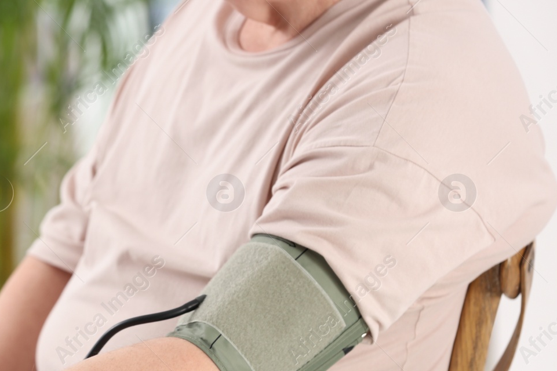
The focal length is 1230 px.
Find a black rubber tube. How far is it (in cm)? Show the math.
Position in the image: (145, 321)
Endpoints: (84, 357), (206, 297)
Apparent size = √((206 − 84)² + (357 − 297)²) = 136 px
Real size ≈ 11.7 cm
Distance from the camera = focal length × real size / apparent size = 1230 × 11.7 / 136 = 105.8 cm
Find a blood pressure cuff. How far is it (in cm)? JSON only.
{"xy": [272, 324], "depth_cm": 98.2}
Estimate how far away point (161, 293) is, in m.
1.17
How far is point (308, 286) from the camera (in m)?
0.98
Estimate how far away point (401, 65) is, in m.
1.02
